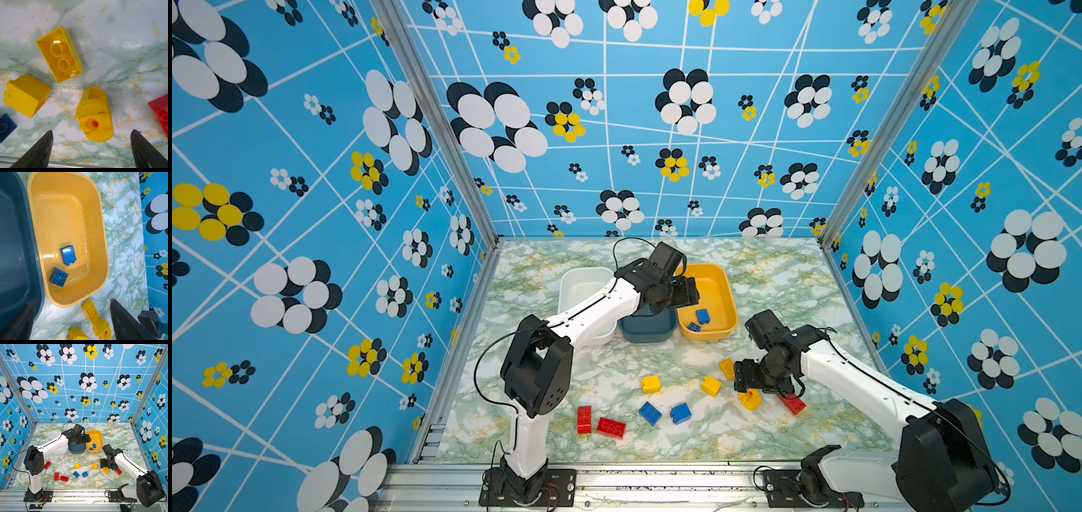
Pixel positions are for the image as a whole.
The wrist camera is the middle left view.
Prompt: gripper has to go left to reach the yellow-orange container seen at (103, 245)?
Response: No

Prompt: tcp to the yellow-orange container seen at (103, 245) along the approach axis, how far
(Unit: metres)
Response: Roughly 0.152 metres

